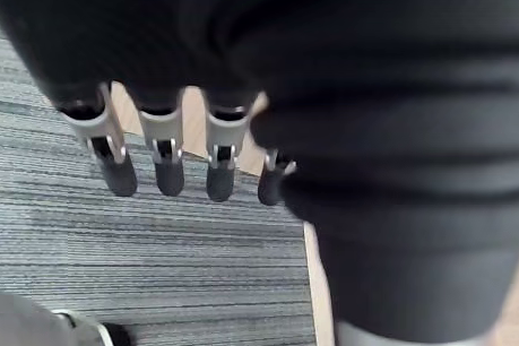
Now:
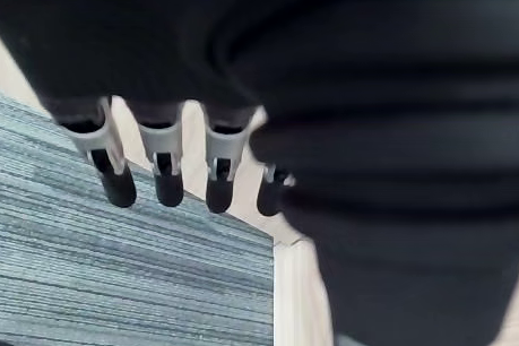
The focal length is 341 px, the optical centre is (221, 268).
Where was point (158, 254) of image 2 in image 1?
[204, 223]
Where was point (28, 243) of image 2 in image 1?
[103, 234]
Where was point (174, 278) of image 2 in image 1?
[221, 242]
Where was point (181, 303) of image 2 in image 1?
[230, 262]
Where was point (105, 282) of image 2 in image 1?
[168, 255]
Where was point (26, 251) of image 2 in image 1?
[103, 241]
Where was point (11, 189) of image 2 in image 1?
[77, 189]
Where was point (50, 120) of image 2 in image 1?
hidden
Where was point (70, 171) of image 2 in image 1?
hidden
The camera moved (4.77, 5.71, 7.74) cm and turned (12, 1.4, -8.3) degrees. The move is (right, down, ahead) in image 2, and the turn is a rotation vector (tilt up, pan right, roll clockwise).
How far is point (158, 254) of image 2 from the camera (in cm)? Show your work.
Match in image 1: (204, 223)
Lens distortion: small
Without the rotation = (204, 223) rotated by (-12, -1.4, 8.3) degrees = (197, 292)
Shift in x = 197 − 158 = 39 px
Pixels from centre = 197 − 221 = -24 px
Depth = (focal length × move right − pixels from centre × move ahead) ÷ shift = (341 × 4.77 − (-24) × 7.74) ÷ 39 = (1626.57 − (-185.76)) ÷ 39 = 1812.33 ÷ 39 = 46.5 cm
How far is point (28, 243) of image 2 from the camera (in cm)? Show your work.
Match in image 1: (103, 234)
Lens distortion: small
Without the rotation = (103, 234) rotated by (-12, -1.4, 8.3) degrees = (95, 288)
Shift in x = 95 − 28 = 67 px
Pixels from centre = 95 − 221 = -126 px
Depth = (focal length × move right − pixels from centre × move ahead) ÷ shift = (341 × 4.77 − (-126) × 7.74) ÷ 67 = (1626.57 − (-975.24)) ÷ 67 = 2601.81 ÷ 67 = 38.8 cm
